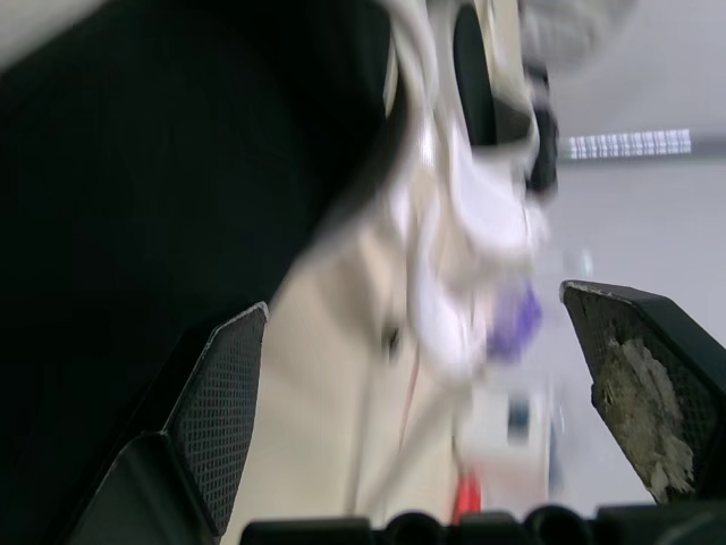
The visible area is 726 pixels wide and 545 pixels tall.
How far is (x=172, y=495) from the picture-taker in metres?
0.064

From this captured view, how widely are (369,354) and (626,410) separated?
0.176 meters

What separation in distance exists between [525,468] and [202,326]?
0.431m

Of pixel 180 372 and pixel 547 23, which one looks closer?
pixel 180 372

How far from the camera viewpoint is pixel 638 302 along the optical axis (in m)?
0.077

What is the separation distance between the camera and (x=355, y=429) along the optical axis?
24.7 centimetres

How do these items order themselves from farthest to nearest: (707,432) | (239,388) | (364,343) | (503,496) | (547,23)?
(547,23), (503,496), (364,343), (239,388), (707,432)

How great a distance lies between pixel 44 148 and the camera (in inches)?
3.72

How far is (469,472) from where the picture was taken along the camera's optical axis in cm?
45.0

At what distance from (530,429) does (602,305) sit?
39.6 cm

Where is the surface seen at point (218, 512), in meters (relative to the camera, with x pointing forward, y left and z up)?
(0.073, 0.024, -0.039)

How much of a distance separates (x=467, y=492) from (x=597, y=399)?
433 mm

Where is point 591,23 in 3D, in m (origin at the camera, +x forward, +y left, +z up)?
(0.848, -0.444, 0.498)

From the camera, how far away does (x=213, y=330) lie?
78 mm

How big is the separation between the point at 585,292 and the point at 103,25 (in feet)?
0.423

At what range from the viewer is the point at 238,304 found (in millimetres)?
115

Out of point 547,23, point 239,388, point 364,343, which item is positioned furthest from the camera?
point 547,23

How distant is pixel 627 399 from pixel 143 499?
0.079 m

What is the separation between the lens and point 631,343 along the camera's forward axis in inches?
2.99

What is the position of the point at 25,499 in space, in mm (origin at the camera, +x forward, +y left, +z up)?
(87, 67, -44)

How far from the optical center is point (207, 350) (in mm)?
73

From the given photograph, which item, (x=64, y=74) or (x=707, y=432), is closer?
(x=707, y=432)
